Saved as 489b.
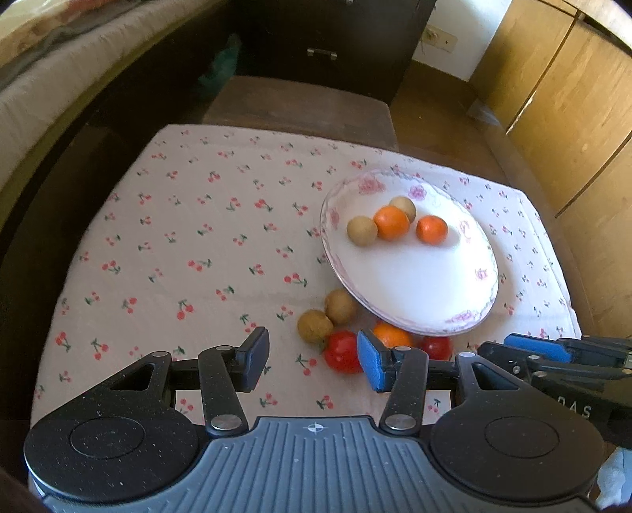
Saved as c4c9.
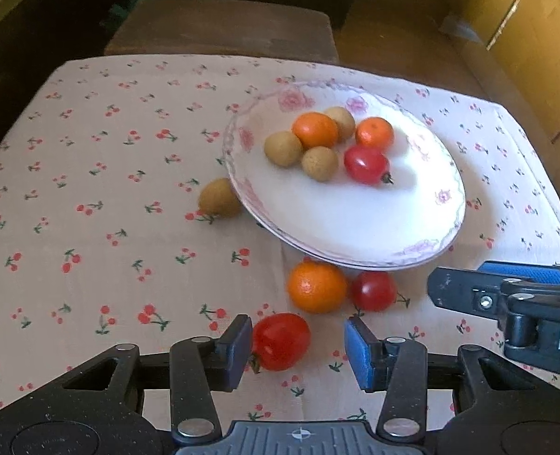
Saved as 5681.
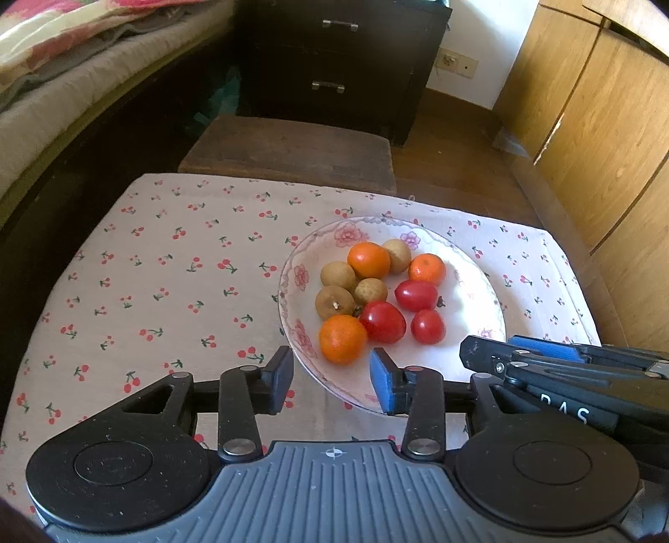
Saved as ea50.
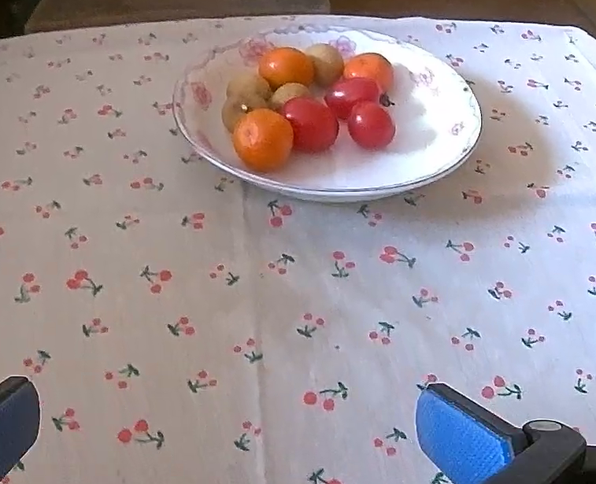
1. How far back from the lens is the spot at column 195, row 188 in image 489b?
~10.9 in
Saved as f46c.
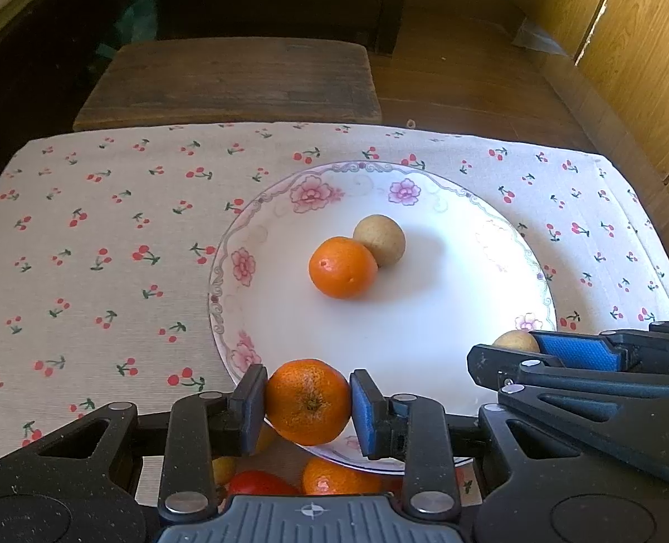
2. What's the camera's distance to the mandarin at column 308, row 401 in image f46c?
~5.2 in
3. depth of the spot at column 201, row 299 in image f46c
~8.9 in
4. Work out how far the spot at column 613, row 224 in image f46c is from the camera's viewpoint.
~11.9 in
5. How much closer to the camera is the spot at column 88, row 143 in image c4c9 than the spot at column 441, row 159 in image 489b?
23.3 in
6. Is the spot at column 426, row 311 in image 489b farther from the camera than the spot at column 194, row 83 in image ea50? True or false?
false
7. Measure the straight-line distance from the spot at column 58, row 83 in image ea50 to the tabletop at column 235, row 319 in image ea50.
~10.0 in
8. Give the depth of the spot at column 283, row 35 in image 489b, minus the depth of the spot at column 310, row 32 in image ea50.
10.6 in
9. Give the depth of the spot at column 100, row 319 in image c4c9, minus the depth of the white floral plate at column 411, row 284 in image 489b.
-3.1 in
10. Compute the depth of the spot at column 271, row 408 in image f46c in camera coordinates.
~5.4 in
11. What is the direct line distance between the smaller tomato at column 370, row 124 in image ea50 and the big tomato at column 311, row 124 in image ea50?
~1.4 in
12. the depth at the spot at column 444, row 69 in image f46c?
~35.1 in
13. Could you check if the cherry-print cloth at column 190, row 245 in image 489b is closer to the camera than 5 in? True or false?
false
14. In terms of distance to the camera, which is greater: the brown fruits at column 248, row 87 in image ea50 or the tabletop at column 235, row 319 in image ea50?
the brown fruits
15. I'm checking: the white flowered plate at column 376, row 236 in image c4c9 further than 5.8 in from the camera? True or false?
true
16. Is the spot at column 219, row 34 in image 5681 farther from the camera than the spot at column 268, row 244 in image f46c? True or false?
true
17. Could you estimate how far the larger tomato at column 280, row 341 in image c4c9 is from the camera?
~6.5 in
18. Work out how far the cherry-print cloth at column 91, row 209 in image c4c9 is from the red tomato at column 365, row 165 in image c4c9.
~7.9 in
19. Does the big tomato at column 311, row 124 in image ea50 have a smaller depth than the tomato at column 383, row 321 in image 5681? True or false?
false
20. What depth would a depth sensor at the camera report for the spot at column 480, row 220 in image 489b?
~13.4 in
